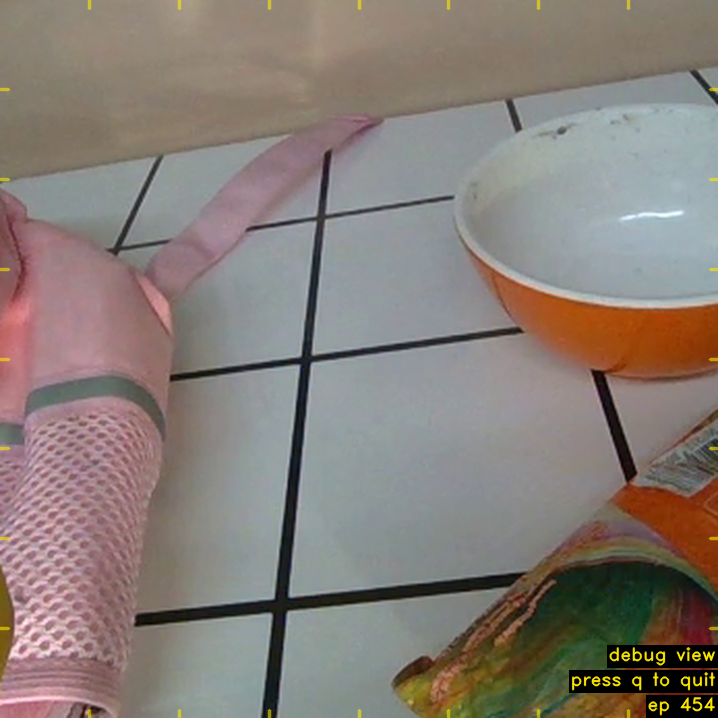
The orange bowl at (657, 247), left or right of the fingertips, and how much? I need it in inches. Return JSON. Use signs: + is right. {"right_in": 3.6}
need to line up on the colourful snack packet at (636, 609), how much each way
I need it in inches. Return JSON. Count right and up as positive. {"right_in": 1.9, "up_in": -2.4}
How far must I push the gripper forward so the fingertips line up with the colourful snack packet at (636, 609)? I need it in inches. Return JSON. {"result_in": 2.0}
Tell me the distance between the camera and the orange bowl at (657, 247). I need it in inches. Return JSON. {"result_in": 11.2}
